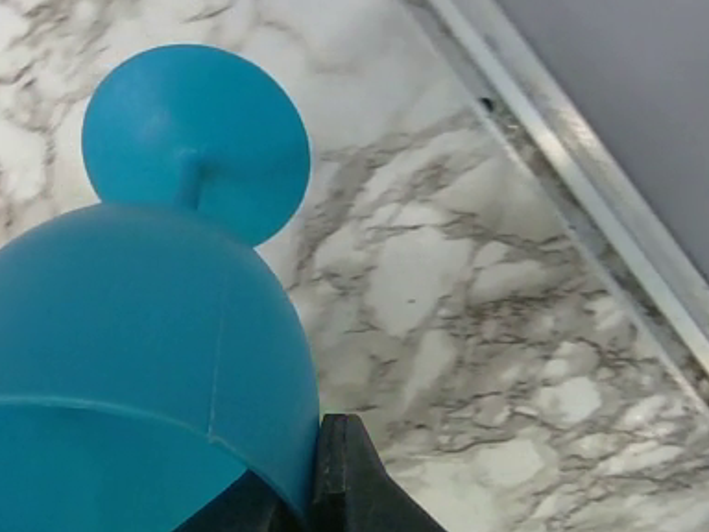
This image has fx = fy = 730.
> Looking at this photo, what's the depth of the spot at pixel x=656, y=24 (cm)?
32.6
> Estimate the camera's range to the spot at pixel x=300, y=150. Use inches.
9.5
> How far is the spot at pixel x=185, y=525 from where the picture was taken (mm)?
86
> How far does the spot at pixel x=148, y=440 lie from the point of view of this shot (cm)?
16.1
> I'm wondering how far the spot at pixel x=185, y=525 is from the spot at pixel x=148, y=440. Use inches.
3.1
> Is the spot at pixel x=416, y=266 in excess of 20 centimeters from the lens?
yep
